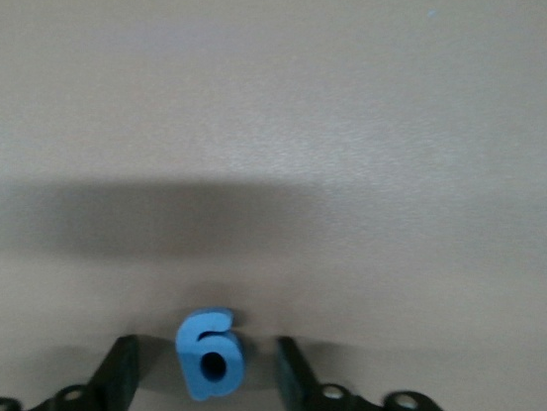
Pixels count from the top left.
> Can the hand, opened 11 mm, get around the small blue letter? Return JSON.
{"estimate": false}
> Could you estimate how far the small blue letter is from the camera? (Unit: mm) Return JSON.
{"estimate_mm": 141}
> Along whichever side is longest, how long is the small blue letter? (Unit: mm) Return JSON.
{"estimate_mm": 32}
